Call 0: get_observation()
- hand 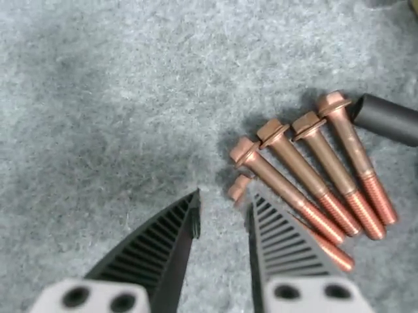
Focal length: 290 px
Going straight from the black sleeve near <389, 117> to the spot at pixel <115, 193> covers 0.155 m.
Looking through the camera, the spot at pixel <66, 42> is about 0.194 m away.
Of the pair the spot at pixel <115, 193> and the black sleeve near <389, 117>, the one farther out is the spot at pixel <115, 193>.
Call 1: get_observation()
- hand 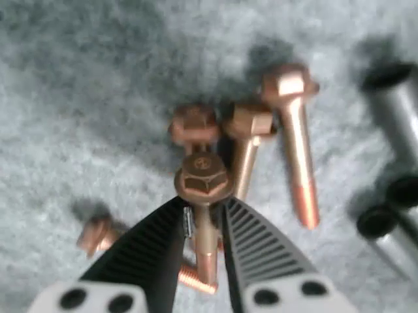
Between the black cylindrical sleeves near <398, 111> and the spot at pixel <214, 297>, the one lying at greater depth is the spot at pixel <214, 297>.
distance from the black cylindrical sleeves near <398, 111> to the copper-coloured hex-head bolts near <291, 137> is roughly 0.035 m
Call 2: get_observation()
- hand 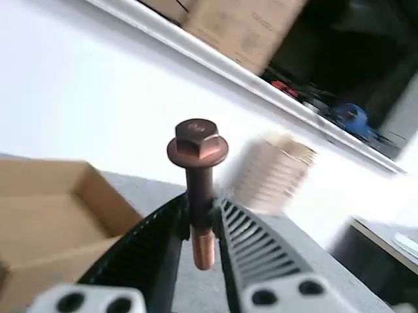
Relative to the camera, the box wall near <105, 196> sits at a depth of 0.374 m.
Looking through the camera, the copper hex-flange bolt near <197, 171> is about 0.110 m away.
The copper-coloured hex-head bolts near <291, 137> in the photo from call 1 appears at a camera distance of 0.111 m.
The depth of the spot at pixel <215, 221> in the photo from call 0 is 0.167 m.
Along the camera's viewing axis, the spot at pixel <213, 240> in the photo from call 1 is 0.125 m out.
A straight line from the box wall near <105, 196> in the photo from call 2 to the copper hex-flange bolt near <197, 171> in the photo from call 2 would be 0.296 m long.
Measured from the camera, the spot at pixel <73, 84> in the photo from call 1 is 0.114 m away.
